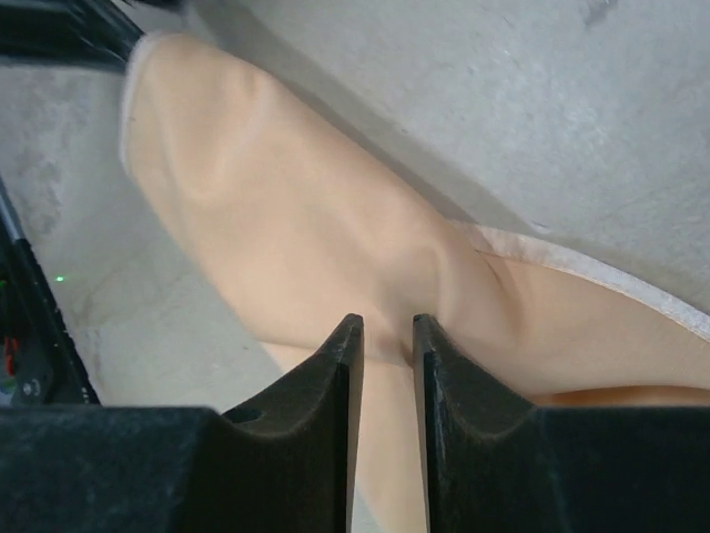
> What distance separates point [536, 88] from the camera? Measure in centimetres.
about 14.5 centimetres
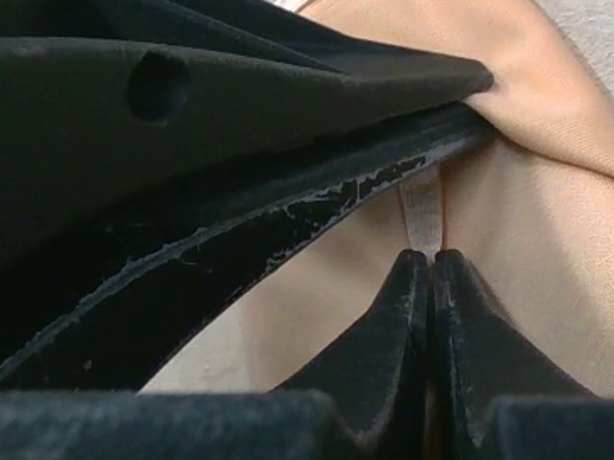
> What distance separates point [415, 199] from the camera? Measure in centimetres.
about 15.4 centimetres
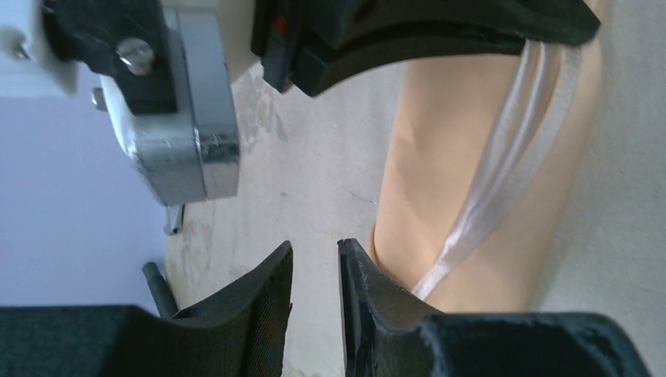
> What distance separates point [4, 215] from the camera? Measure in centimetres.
about 44.4 centimetres
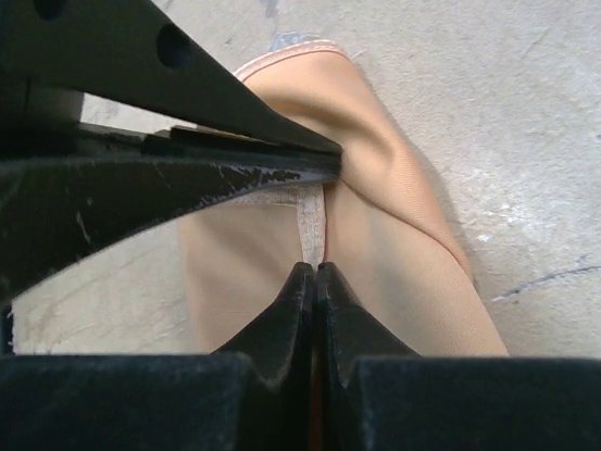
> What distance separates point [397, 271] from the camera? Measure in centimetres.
about 13.5 centimetres
